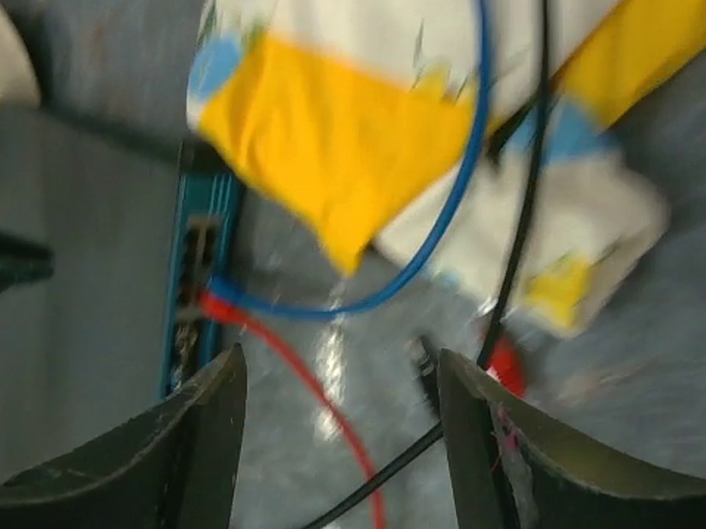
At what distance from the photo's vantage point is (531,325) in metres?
0.274

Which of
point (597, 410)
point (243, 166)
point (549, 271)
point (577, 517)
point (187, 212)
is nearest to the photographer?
point (577, 517)

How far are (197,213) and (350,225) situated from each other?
0.409 ft

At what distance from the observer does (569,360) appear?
0.865 feet

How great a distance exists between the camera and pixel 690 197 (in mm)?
229

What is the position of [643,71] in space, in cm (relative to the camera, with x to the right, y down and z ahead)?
(11.1, -7.4, 22.1)

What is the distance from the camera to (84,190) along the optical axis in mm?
426

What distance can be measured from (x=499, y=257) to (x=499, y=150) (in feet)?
0.147

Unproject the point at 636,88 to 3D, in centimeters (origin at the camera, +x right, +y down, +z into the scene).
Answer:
(11.0, -6.8, 22.5)

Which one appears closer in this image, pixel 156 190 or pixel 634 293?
pixel 634 293

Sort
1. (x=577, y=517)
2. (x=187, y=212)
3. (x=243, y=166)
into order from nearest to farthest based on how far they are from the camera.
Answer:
1. (x=577, y=517)
2. (x=243, y=166)
3. (x=187, y=212)

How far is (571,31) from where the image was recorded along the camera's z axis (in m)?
0.222

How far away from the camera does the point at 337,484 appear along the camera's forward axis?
35.9cm

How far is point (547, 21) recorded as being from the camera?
0.222 metres

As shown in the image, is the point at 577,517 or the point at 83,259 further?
the point at 83,259

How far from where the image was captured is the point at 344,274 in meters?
0.342

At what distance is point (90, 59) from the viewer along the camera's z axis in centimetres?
49.2

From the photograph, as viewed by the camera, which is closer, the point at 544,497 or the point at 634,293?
the point at 544,497

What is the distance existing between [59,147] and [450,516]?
0.387 m

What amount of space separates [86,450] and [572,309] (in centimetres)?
19.0

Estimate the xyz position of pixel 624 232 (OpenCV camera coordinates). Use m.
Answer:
(0.099, -0.011, 0.209)

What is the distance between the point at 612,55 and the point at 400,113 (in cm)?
8.7

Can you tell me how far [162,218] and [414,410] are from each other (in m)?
0.196
